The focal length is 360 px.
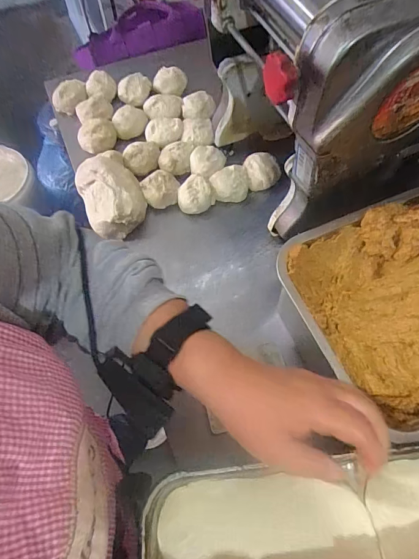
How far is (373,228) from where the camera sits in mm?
469

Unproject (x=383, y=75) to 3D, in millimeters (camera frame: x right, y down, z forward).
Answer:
(167, -196, 350)

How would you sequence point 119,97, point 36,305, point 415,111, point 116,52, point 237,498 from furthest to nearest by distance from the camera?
point 116,52 > point 119,97 > point 415,111 > point 237,498 > point 36,305

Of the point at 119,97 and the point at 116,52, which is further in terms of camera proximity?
the point at 116,52

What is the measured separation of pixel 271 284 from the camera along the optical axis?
2.000ft

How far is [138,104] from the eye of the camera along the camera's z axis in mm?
752

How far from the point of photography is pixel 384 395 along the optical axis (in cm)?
40.6

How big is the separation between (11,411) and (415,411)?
414 millimetres

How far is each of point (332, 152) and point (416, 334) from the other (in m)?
0.244

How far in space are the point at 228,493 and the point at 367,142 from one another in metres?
0.396

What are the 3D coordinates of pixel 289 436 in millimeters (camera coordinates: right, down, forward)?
(57, 111, 257)

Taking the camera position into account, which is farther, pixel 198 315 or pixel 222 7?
pixel 222 7

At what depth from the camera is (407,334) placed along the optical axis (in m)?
0.451

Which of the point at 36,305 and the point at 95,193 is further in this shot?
the point at 95,193

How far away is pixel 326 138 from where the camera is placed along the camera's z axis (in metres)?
0.385

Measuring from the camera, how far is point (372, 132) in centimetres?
40.3

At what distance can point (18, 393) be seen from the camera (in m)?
0.230

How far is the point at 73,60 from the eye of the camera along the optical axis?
1.638 meters

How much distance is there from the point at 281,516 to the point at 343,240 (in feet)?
1.079

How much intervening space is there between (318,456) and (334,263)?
0.289m

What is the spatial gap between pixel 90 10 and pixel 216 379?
139.6 cm

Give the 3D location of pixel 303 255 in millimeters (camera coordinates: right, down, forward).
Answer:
(124, -32, 477)

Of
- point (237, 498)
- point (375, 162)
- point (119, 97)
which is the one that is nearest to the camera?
point (237, 498)
